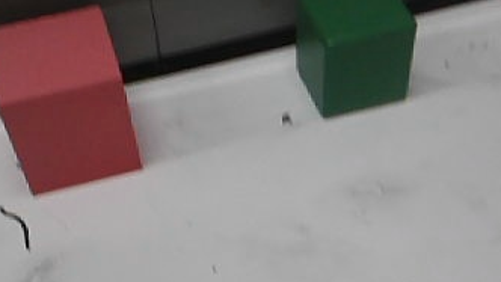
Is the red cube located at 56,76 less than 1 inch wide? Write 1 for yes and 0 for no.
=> 0
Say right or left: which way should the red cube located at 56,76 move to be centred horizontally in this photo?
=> right
